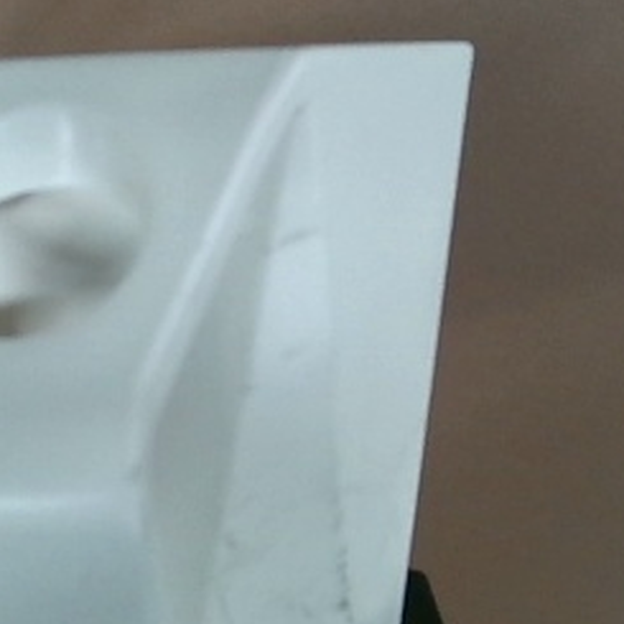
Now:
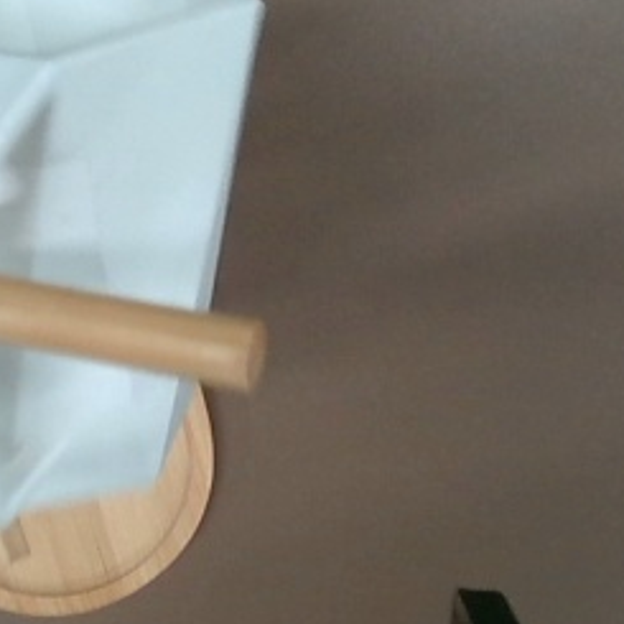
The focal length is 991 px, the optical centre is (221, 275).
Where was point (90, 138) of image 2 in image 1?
moved
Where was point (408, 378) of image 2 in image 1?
hidden
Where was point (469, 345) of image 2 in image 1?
hidden
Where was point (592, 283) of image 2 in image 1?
[564, 208]
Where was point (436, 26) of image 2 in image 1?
out of view
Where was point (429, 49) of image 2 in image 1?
out of view
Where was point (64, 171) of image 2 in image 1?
moved
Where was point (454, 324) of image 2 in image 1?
hidden
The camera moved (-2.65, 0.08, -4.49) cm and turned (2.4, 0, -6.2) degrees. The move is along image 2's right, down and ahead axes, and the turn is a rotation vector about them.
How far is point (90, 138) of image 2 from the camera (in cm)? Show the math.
Same point in image 1: it moved, so can't triangulate
Depth by eye ≈ 14.5 cm
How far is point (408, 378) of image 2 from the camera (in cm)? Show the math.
Same point in image 1: hidden, so can't triangulate
Depth by eye ≈ 42.5 cm
